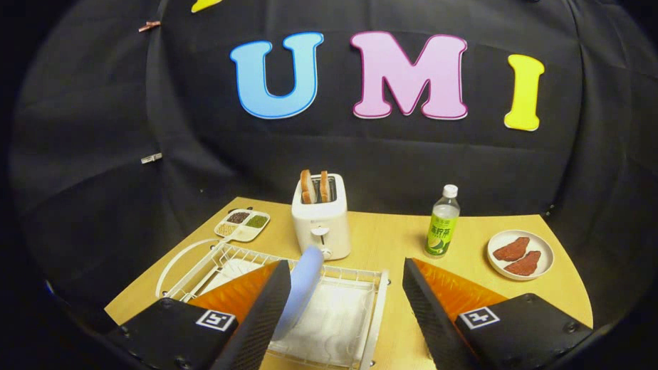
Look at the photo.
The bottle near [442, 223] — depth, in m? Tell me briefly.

From where the picture was taken, the bottle near [442, 223] is about 0.456 metres away.

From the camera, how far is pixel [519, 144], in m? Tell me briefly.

Along the camera's viewing axis, pixel [519, 144] is 0.581 metres out.

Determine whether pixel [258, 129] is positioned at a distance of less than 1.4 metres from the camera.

yes

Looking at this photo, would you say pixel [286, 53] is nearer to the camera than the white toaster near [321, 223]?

no

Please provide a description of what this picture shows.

The picture shows a robotic or hand-held gripper above a wooden table holding a white toaster with bread, a bottle, a wire dish rack, and a plate with two reddish-brown pieces that look like meat, in front of a black cloth backdrop bearing the letters "UMI".

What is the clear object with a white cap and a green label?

It is a drink bottle.

